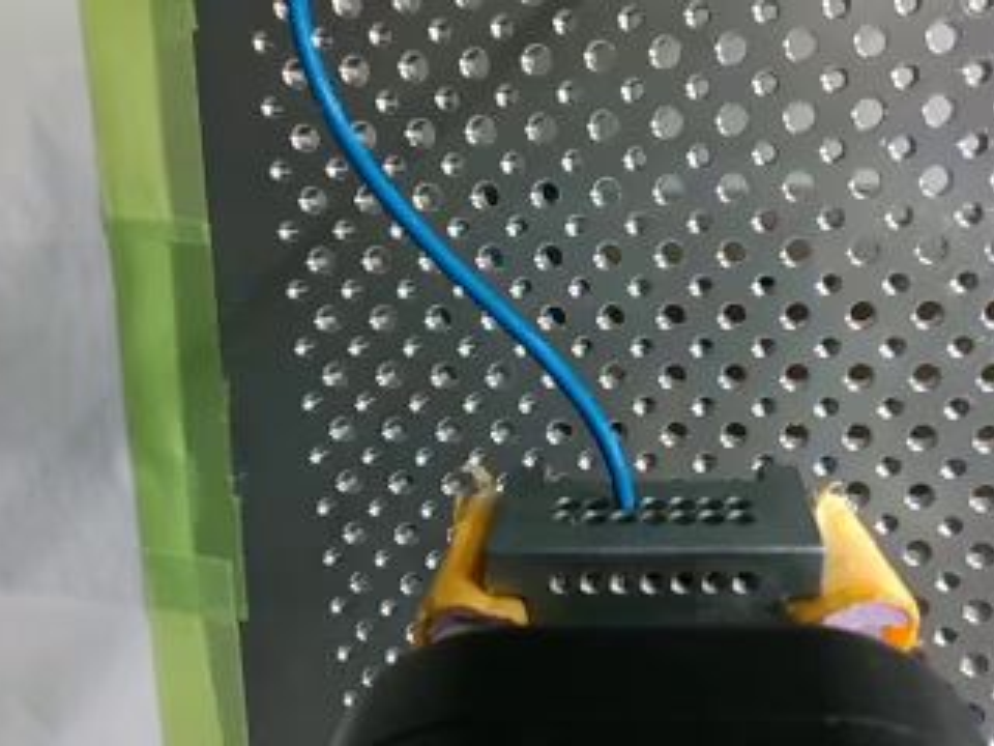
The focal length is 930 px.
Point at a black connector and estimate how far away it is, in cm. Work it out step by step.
Location: (653, 539)
Edges: (486, 545), (821, 545)
Size in the image = 821 − 486 = 335 px
Actual size ≈ 4.0 cm
Distance = focal length × actual size ÷ size in the image = 930 × 4.0 ÷ 335 = 11.1 cm
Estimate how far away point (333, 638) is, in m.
0.362
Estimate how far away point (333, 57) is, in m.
0.300
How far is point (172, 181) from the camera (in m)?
0.322
